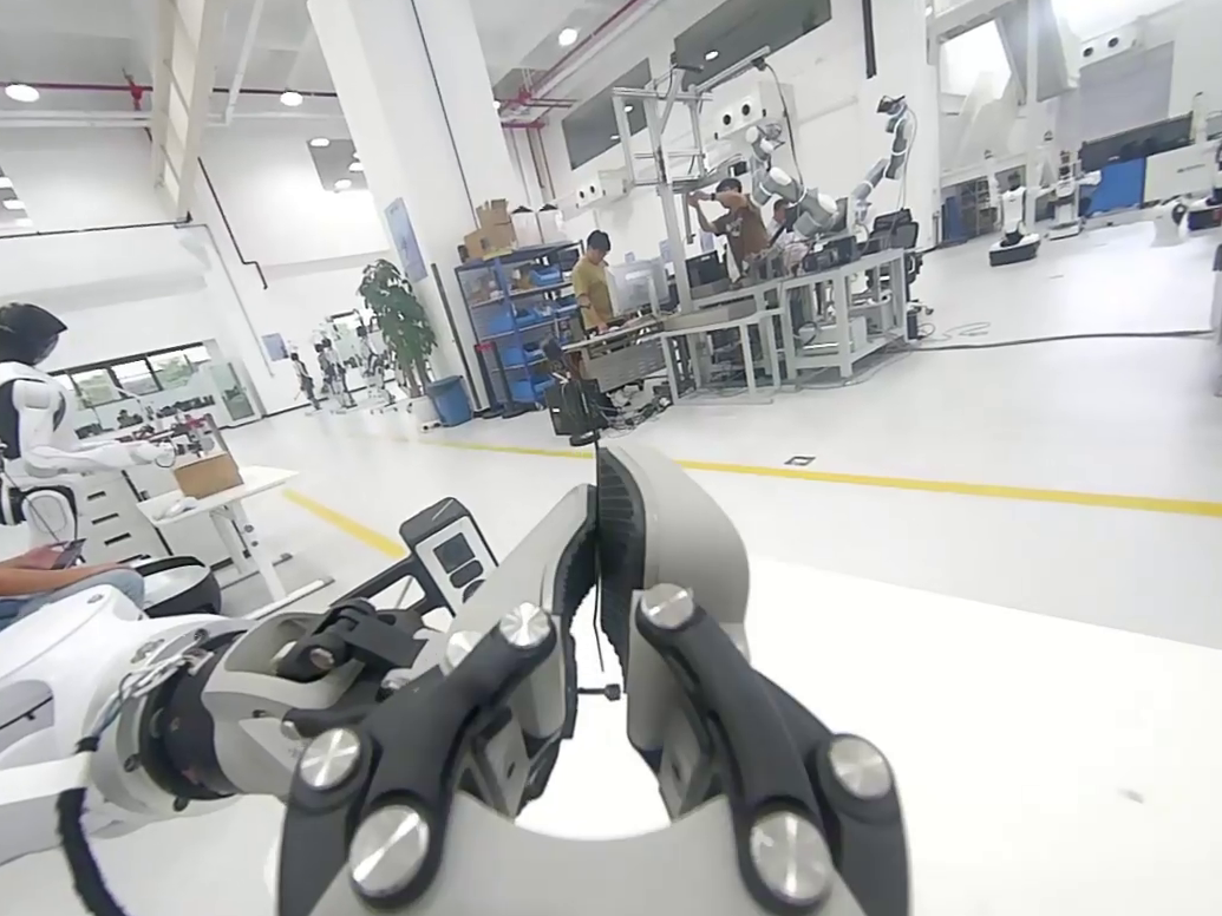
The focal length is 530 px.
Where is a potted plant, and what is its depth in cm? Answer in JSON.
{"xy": [398, 322], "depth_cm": 553.5}
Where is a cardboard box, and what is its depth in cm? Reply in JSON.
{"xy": [208, 475], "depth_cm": 255.1}
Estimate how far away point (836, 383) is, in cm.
388.3
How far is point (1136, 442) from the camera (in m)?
2.108
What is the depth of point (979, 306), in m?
4.562
